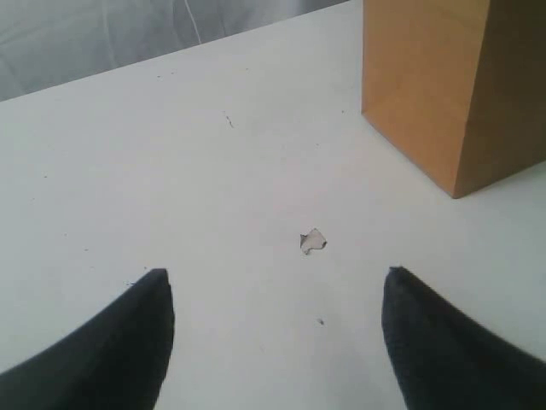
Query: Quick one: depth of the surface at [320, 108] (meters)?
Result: 0.476 m
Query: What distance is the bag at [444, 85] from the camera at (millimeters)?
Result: 295 mm
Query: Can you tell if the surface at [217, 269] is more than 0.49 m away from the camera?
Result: No
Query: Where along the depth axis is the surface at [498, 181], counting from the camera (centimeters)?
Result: 34.2 cm
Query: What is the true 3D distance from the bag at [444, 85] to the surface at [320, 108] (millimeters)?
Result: 193 mm
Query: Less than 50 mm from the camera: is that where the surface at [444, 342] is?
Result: No
